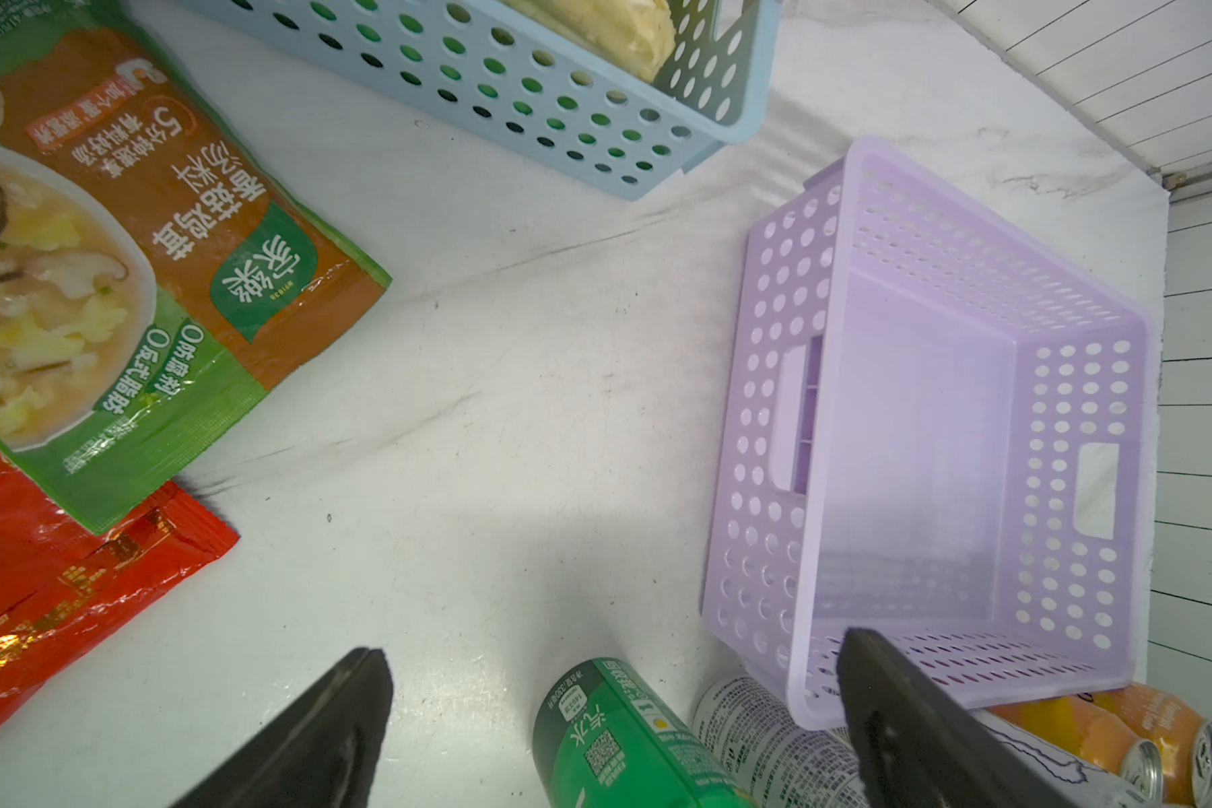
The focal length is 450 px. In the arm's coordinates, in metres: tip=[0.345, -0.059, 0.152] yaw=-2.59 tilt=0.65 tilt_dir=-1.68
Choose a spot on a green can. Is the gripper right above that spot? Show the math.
Green can: at (617, 753)
Spot straight below the gripper: (468, 527)
Error right in the image ≈ 0.046 m
Error up in the image ≈ -0.075 m
Image right, in the arm's axes = (cos(yaw), sin(yaw)) = (cos(-2.59), sin(-2.59)) = (-0.852, -0.524)
Image up, in the arm's axes = (-sin(yaw), cos(yaw)) = (0.524, -0.852)
Move = error right · image right + error up · image up = 0.046 · (-0.852, -0.524) + (-0.075) · (0.524, -0.852) = (-0.078, 0.040) m
Goal = tip + move = (0.345, -0.059) + (-0.078, 0.040) = (0.267, -0.019) m
Distance to move = √((-0.078)² + 0.040²) = 0.088 m
Lined up (within 0.02 m)? 0.088 ≥ 0.02, so no
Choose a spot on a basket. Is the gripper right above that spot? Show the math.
Basket: at (940, 433)
Spot straight below the gripper: (468, 527)
Error right in the image ≈ 0.367 m
Error up in the image ≈ 0.037 m
Image right, in the arm's axes = (cos(yaw), sin(yaw)) = (cos(-2.59), sin(-2.59)) = (-0.852, -0.524)
Image up, in the arm's axes = (-sin(yaw), cos(yaw)) = (0.524, -0.852)
Move = error right · image right + error up · image up = 0.367 · (-0.852, -0.524) + 0.037 · (0.524, -0.852) = (-0.293, -0.224) m
Goal = tip + move = (0.345, -0.059) + (-0.293, -0.224) = (0.052, -0.283) m
Distance to move = √((-0.293)² + (-0.224)²) = 0.369 m
Lined up (within 0.02 m)? 0.369 ≥ 0.02, so no
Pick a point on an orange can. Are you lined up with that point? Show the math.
Orange can: at (1057, 722)
Spot straight below the gripper: (468, 527)
Error right in the image ≈ 0.344 m
Error up in the image ≈ -0.130 m
Image right, in the arm's axes = (cos(yaw), sin(yaw)) = (cos(-2.59), sin(-2.59)) = (-0.852, -0.524)
Image up, in the arm's axes = (-sin(yaw), cos(yaw)) = (0.524, -0.852)
Move = error right · image right + error up · image up = 0.344 · (-0.852, -0.524) + (-0.130) · (0.524, -0.852) = (-0.361, -0.069) m
Goal = tip + move = (0.345, -0.059) + (-0.361, -0.069) = (-0.016, -0.128) m
Distance to move = √((-0.361)² + (-0.069)²) = 0.368 m
Lined up (within 0.02 m)? 0.368 ≥ 0.02, so no
